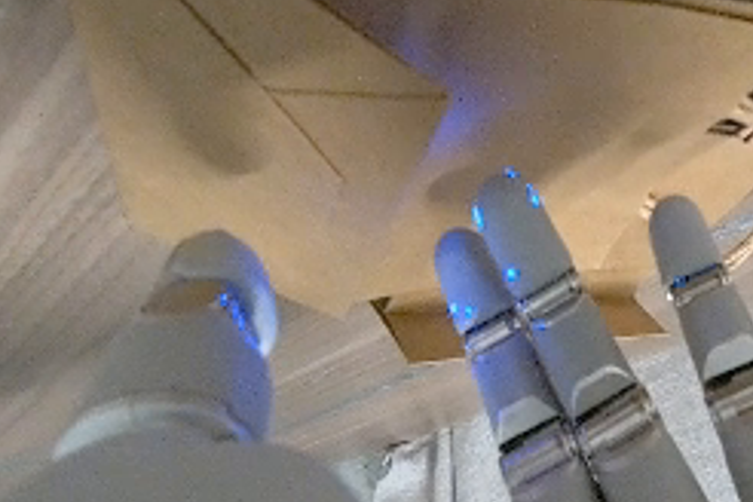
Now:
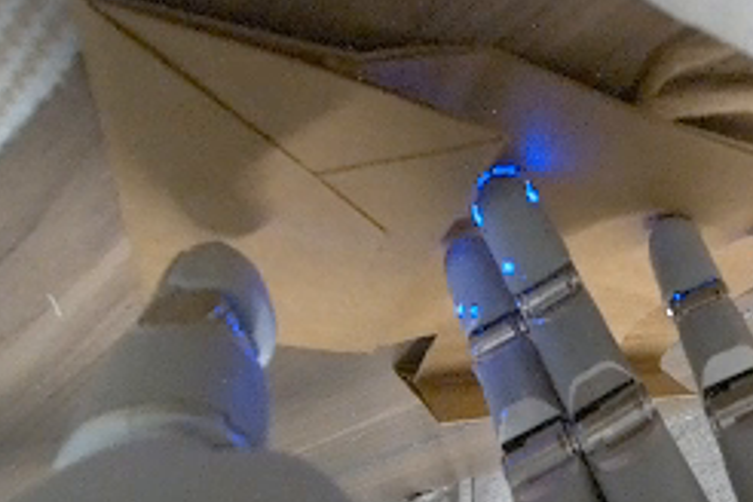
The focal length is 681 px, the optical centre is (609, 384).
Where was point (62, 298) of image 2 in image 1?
out of view
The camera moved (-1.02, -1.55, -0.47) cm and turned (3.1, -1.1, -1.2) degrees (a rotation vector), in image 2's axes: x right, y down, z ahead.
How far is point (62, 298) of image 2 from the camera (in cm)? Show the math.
In image 1: out of view, so can't triangulate
Estimated depth ~ 16.6 cm
